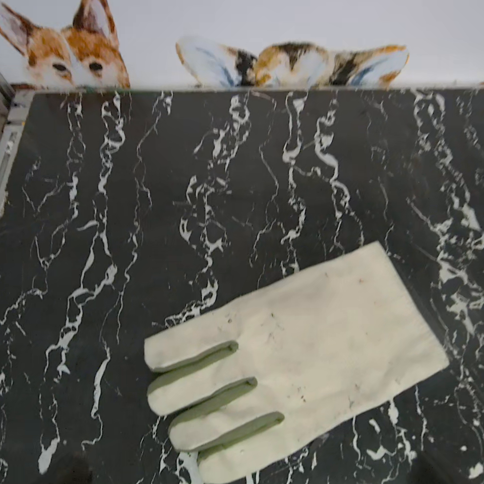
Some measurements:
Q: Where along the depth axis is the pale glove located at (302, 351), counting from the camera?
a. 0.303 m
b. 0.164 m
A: a
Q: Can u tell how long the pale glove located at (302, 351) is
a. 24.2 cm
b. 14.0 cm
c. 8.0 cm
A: a
